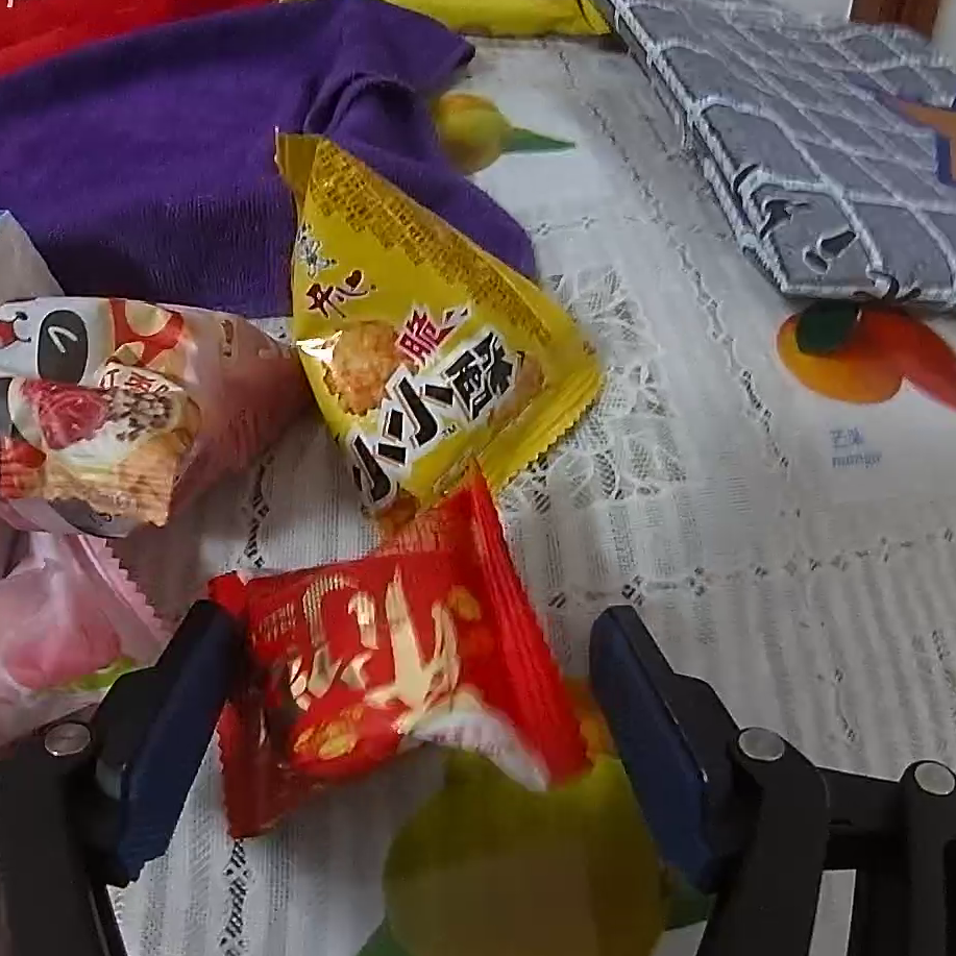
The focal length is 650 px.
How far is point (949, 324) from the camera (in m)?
0.163
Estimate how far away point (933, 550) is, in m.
0.120
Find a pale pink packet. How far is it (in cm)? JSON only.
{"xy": [35, 645], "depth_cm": 10.1}
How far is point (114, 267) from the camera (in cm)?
16.4
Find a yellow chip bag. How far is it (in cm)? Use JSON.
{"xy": [436, 359], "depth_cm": 12.3}
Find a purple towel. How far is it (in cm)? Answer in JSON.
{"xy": [128, 151], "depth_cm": 24.8}
